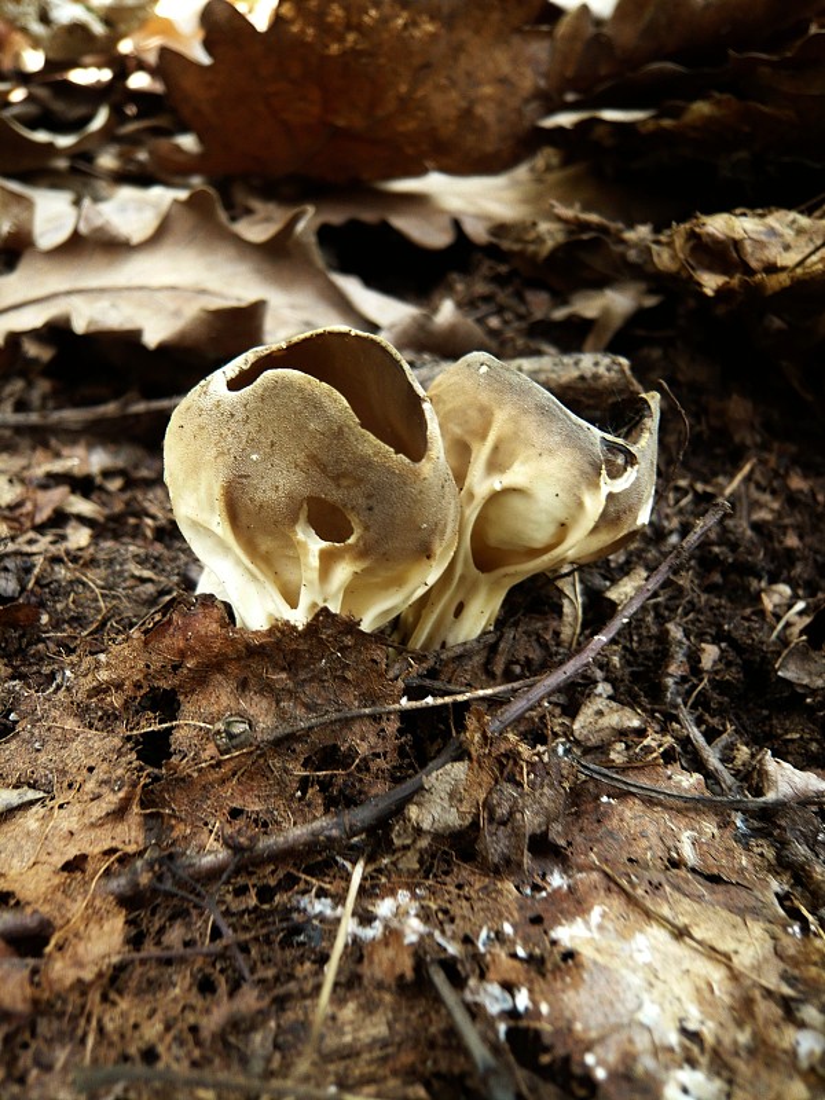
> Less than 2in from the camera: is that where the thin twig at (411,787) is? Write 1 for yes and 0 for no.
0
> Less than 16in from the camera: is that where the spot at (73,550) is? Write 1 for yes and 0 for no.
1
> Less than 10in from the camera: is that where the spot at (167,833) is? Write 1 for yes and 0 for no.
1
> Less than 10in from the camera: is that where the spot at (571,609) is? Write 1 for yes and 0 for no.
1
> Less than 10in from the camera: is that where the spot at (171,803) is? Write 1 for yes and 0 for no.
1
> In three-dimensional space, how far apart are the thin twig at (411,787) and the spot at (73,550)? A rough figure will do.
approx. 3in
